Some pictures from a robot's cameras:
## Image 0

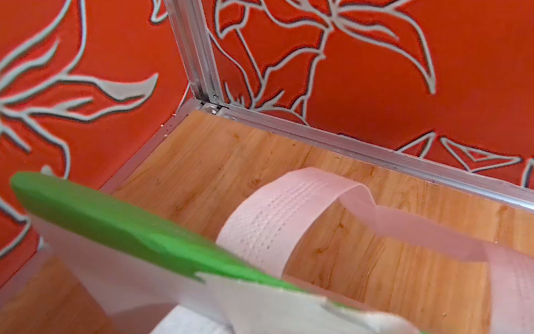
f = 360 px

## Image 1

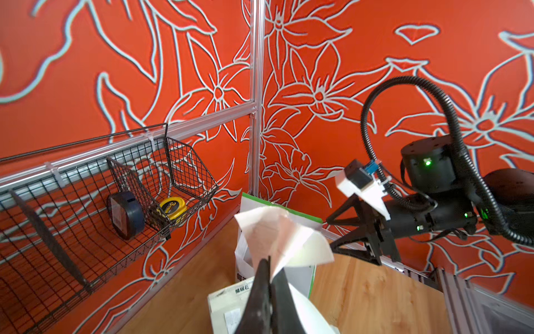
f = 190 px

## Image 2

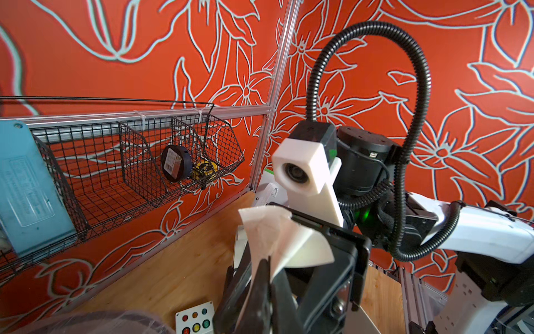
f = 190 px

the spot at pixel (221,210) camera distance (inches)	31.6
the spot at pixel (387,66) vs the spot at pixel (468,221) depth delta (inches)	15.1
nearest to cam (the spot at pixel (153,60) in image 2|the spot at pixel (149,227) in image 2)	spot at pixel (153,60) in image 2
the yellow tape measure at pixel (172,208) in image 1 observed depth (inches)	14.6
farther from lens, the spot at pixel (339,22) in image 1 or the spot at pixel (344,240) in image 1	spot at pixel (339,22) in image 1
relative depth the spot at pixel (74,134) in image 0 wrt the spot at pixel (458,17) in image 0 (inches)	3.5
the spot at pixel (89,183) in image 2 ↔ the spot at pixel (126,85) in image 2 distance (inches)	7.8
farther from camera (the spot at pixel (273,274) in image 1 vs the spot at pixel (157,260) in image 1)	spot at pixel (157,260) in image 1
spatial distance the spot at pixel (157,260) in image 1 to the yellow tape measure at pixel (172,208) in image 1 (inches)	10.6
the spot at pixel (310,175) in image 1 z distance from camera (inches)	29.1
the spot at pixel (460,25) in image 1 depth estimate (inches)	16.1
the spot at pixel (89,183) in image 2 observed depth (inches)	14.8
